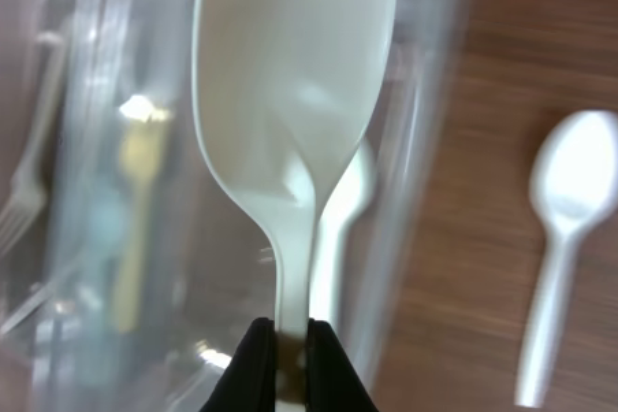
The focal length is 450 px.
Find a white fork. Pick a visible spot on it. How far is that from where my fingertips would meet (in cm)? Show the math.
Where the fingertips would meet: at (289, 339), depth ≈ 9.5 cm
White fork: at (28, 199), depth ≈ 31.9 cm
Ahead = object depth - fingertip depth = 31.9 - 9.5 = 22.4 cm
Right of the fingertips ≈ -18.9 cm
Down from the fingertips ≈ -1.8 cm
Total distance = √(ahead² + right² + down²) = √(22.4² + (-18.9)² + (-1.8)²) = 29.4 cm
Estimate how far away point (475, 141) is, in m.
0.25
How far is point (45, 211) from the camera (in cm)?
31.6
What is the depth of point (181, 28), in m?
0.28
